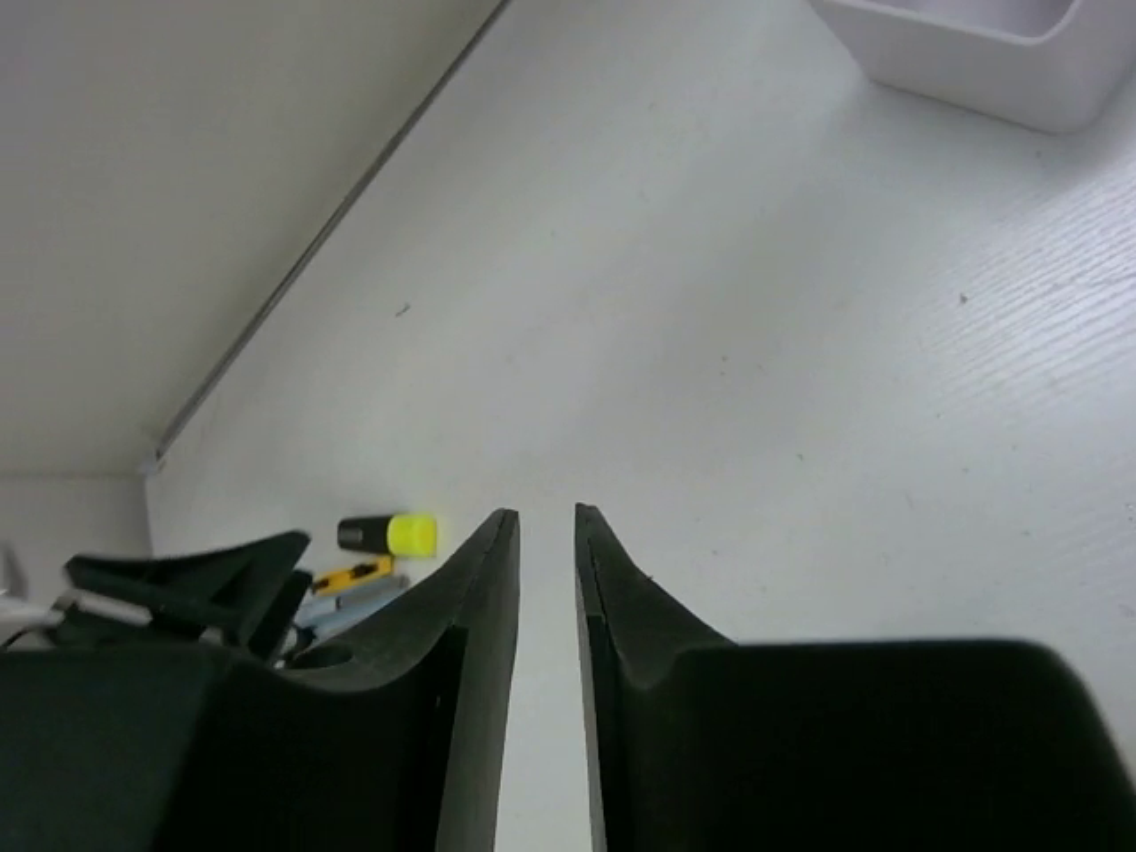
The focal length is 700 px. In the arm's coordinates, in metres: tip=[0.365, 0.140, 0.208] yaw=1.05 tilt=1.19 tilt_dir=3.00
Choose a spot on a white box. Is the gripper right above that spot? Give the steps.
White box: pixel (1035, 63)
Spot straight below the gripper: (867, 529)
Offset right in the picture ~ 0.083 m
Offset up in the picture ~ 0.131 m
Picture right, in the arm's axes = (cos(yaw), sin(yaw)) = (cos(1.05), sin(1.05)) = (0.498, 0.867)
Picture up, in the arm's axes = (-sin(yaw), cos(yaw)) = (-0.867, 0.498)
Move = offset right * picture right + offset up * picture up = 0.083 * (0.498, 0.867) + 0.131 * (-0.867, 0.498) = (-0.072, 0.137) m
Target = tip + move = (0.365, 0.140) + (-0.072, 0.137) = (0.293, 0.277) m
Length of the move = sqrt((-0.072)**2 + 0.137**2) = 0.155 m
Lined up (within 0.02 m)? 0.155 >= 0.02, so no
